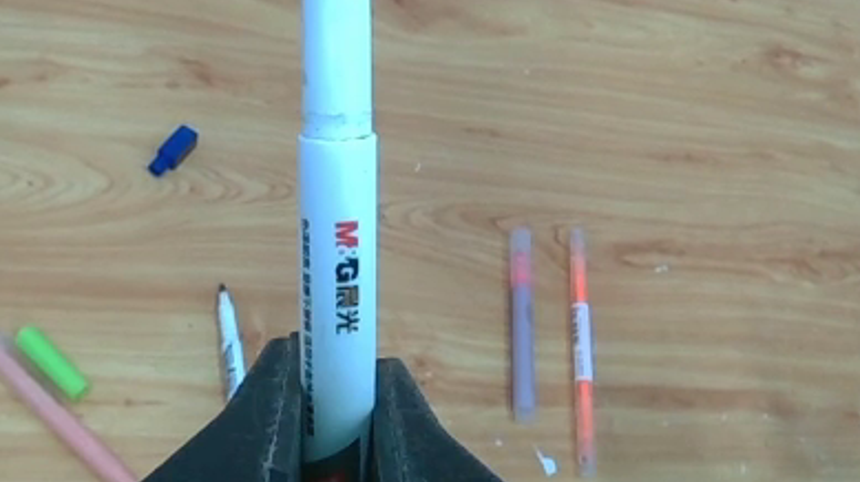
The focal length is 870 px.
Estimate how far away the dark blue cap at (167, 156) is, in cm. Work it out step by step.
True size ≈ 3.4 cm
Opposite edges: (151, 173), (193, 131)
Size in pixels = sqrt((193 - 151)^2 + (173 - 131)^2) = 59 px
Distance = focal length * true size / size in pixels = 870 * 3.4 / 59 = 50.1 cm
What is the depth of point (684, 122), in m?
0.608
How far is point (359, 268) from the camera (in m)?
0.109
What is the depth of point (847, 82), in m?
0.676
